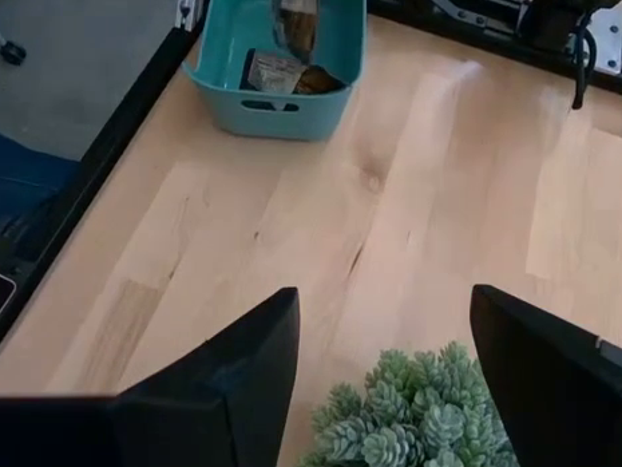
[request] I'd like the distance from the camera to the spiky plant at (411,422).
[reply] The depth is 8.6 in.
[request] How far into the scene is the surface at (165,190), counting from the camera?
[reply] The depth is 15.4 in.
[request] Find the real distance, not the image one, between the spiky plant at (411,422) and the surface at (130,166).
[reply] Estimated: 12.7 in.
[request] From the viewpoint of this shot, is the surface at (130,166) under 8.3 in away?
[reply] no
[request] what's the gap in depth from the surface at (339,265) to the surface at (56,24)
[reply] Estimated 46.7 in.
[request] What's the depth of the surface at (48,349) in this frame?
[reply] Maybe 13.2 in.
[request] Give me the depth of the surface at (32,60).
[reply] I'd say 58.5 in.
[request] Estimate how far the surface at (165,190) lies from the surface at (48,349) in the physical scene.
[reply] Just about 6.0 in.
